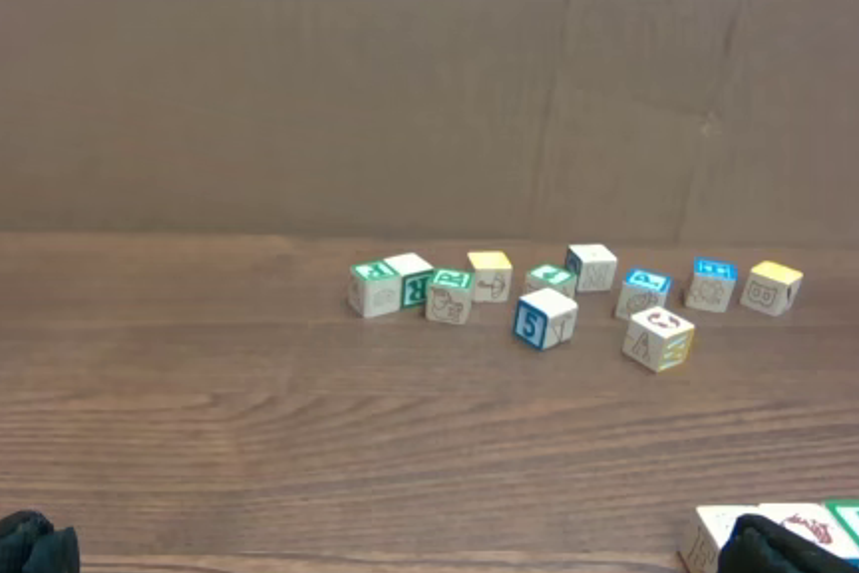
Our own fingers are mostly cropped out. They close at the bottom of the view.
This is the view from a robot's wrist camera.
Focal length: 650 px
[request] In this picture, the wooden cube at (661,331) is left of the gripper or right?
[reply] right
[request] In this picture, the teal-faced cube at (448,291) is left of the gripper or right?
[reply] right
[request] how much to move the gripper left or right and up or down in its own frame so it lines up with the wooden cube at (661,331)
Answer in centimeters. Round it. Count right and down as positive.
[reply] 19, 12
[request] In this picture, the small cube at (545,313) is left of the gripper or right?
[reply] right
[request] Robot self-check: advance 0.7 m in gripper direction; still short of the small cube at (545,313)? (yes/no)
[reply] No.
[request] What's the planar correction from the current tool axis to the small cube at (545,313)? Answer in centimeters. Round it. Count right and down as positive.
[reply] 12, 12
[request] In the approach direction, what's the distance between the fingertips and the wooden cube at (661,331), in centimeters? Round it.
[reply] 31
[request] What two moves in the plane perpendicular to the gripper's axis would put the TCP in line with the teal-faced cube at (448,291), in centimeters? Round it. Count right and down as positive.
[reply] 5, 12
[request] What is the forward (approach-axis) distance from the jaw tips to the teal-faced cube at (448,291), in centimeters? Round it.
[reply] 37
